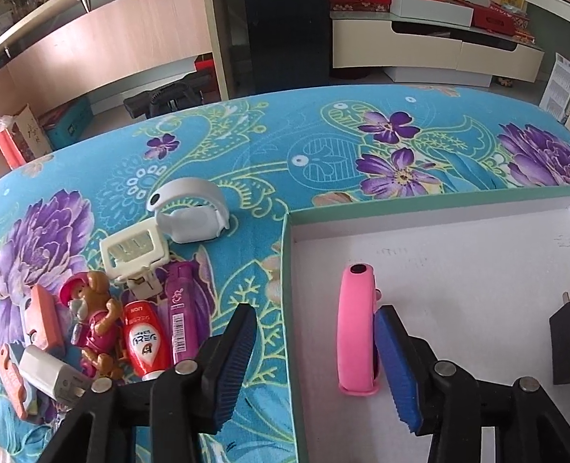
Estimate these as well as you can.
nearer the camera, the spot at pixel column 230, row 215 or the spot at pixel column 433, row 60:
the spot at pixel column 230, row 215
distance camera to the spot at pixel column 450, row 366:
2.7 inches
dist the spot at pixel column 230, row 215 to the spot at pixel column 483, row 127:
11.8 inches
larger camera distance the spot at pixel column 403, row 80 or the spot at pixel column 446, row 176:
the spot at pixel column 403, row 80
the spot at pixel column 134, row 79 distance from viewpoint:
51.3 inches
